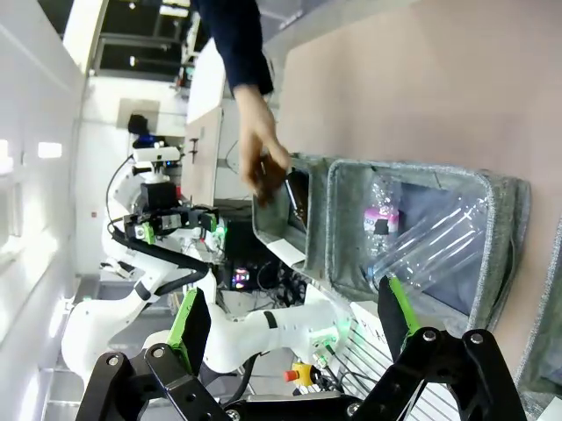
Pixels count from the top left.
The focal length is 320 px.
> in the picture how much farther away the spot at pixel column 430, row 154 is than the spot at pixel column 498, row 60
[a] 15.5 centimeters
[b] 27.7 centimeters
a
> I need to know if the spot at pixel column 368, row 265 is closer than 140 centimeters to the camera.
[a] Yes
[b] No
a
> i need the depth for the spot at pixel column 447, row 312
[a] 41.0 centimeters
[b] 86.2 centimeters
[c] 181.5 centimeters
[d] 19.5 centimeters
a
> closest to cam between the spot at pixel column 498, row 59 and the spot at pixel column 263, row 337?
[a] the spot at pixel column 498, row 59
[b] the spot at pixel column 263, row 337
a
> Distance of the spot at pixel column 368, row 265 relative to the spot at pixel column 498, row 59?
[a] 43.7 centimeters
[b] 80.4 centimeters
a
> Depth to the spot at pixel column 408, row 187, please.
[a] 211.7 centimeters
[b] 51.5 centimeters
[c] 429.1 centimeters
[d] 104.5 centimeters
b
> Measure the straight-line distance from the spot at pixel column 447, row 312 to the spot at pixel column 498, row 60.
[a] 4.7 centimeters
[b] 9.3 centimeters
[c] 18.7 centimeters
[d] 37.6 centimeters
d
